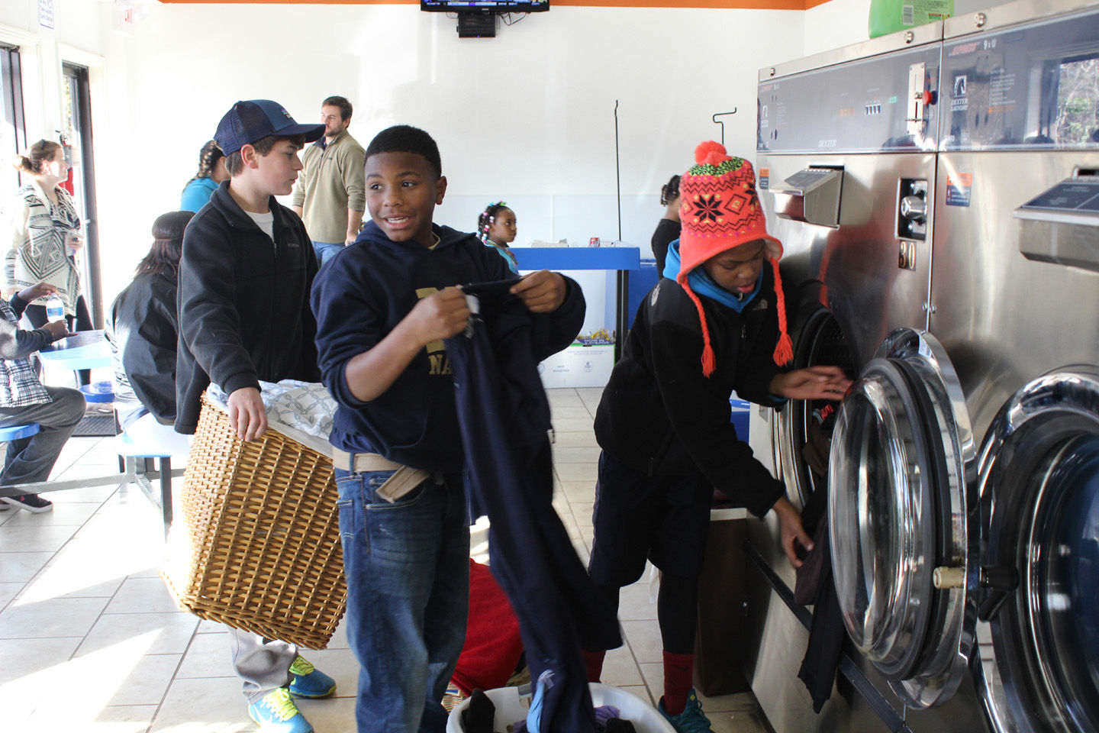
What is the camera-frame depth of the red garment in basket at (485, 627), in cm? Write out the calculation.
Edges: (488, 566), (467, 695)
True size across the view ≈ 36.3 cm
Size in pixels = √((488 − 467)² + (695 − 566)²) = 131 px
Focal length ≈ 910 px
Distance = focal length × true size ÷ size in pixels = 910 × 36.3 ÷ 131 = 252.2 cm
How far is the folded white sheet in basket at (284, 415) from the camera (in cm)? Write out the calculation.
Edges: (205, 393), (332, 449)
True size across the view ≈ 31.3 cm
Size in pixels = √((332 − 205)² + (449 − 393)²) = 139 px
Distance = focal length × true size ÷ size in pixels = 910 × 31.3 ÷ 139 = 204.9 cm
